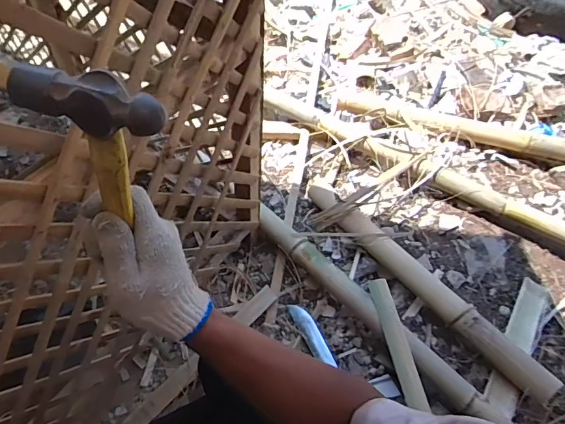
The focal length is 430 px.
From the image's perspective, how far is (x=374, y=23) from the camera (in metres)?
1.529

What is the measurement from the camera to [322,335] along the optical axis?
0.933 metres

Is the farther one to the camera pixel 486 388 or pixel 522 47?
pixel 522 47

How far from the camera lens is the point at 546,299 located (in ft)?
3.340

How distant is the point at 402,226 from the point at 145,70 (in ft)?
2.582

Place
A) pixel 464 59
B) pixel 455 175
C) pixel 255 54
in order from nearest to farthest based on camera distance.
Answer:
pixel 255 54, pixel 455 175, pixel 464 59

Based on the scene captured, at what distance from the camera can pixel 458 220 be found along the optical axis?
110.8 cm

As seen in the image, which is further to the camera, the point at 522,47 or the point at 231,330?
the point at 522,47

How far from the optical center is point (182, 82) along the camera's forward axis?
0.545 m

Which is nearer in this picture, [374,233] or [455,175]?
[374,233]

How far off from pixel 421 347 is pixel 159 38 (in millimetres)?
723

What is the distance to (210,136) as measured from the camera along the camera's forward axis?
0.644m

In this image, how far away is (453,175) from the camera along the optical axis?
1124 millimetres

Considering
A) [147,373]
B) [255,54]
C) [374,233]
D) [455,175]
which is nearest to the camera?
[255,54]

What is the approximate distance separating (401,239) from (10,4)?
941mm

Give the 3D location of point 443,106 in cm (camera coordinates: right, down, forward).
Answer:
(44.7, -29.6, 129.3)

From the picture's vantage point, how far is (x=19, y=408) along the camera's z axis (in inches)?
22.70

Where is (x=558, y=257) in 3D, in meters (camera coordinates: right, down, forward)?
(0.632, 0.106, 1.078)

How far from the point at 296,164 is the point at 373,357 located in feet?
1.744

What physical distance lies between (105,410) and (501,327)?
2.779 feet

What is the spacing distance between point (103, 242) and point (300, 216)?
79.7 centimetres

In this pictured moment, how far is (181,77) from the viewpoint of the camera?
0.541 metres

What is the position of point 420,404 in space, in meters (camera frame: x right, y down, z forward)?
(0.250, 0.354, 0.820)
